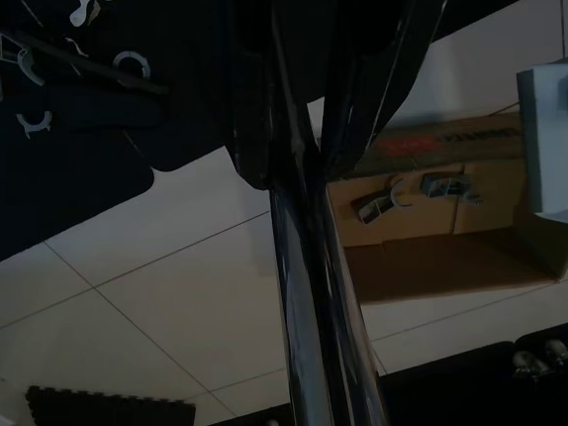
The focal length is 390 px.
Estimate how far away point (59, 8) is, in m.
0.55
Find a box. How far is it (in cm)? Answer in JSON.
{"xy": [440, 246], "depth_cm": 76.7}
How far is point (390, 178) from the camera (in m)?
0.70
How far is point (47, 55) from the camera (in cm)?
58.4
